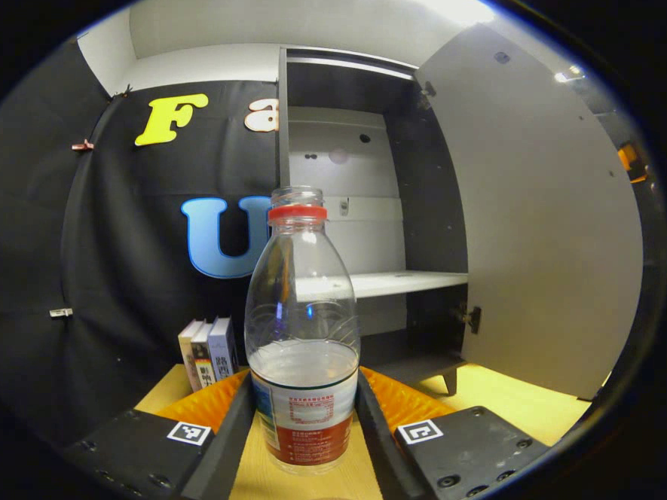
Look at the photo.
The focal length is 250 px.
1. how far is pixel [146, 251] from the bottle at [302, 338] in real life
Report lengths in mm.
Approximately 801 mm
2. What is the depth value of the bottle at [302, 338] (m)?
Approximately 0.096 m
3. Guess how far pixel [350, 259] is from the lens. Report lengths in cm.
Approximately 65.6 cm
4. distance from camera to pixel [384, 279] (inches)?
Approximately 18.5 in
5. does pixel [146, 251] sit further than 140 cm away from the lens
No
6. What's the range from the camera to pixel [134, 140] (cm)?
Approximately 61.5 cm
